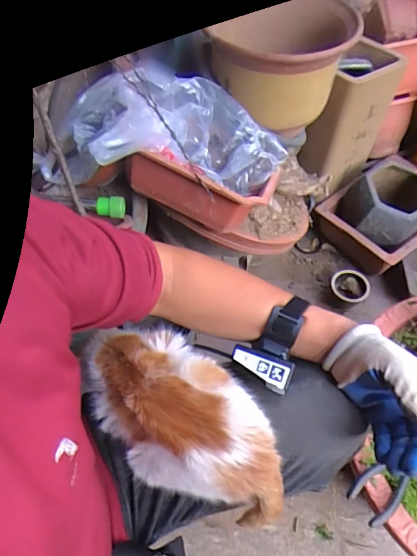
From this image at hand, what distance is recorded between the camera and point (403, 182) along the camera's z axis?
987 millimetres

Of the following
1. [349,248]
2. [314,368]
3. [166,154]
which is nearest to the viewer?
[314,368]

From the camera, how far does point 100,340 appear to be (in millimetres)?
468

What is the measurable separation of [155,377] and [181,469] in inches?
3.25

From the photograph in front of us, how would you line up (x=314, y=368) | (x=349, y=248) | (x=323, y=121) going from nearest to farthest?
(x=314, y=368)
(x=323, y=121)
(x=349, y=248)

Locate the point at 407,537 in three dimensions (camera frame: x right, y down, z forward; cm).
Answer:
(24.3, 31.6, 48.7)

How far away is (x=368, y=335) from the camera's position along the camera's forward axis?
41.6 centimetres

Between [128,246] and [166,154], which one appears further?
[166,154]

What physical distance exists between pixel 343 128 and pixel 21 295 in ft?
2.719

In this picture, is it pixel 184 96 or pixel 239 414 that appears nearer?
pixel 239 414

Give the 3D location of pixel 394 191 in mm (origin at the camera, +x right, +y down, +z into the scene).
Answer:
(475, -221, 1025)

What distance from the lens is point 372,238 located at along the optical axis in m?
0.937

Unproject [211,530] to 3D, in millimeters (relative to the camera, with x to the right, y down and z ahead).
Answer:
(5, 464, 735)

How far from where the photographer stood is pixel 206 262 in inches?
18.43

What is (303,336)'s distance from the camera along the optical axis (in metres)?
0.447

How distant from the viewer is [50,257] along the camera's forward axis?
0.287 meters

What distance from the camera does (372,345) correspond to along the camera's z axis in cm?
40.4

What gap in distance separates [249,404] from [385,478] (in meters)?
0.284

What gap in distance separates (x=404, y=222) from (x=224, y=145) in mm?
443

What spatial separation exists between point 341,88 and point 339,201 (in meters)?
0.274

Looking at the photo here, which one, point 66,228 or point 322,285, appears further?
point 322,285

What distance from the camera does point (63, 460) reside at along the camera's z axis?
0.279m

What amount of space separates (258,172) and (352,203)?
0.329 meters
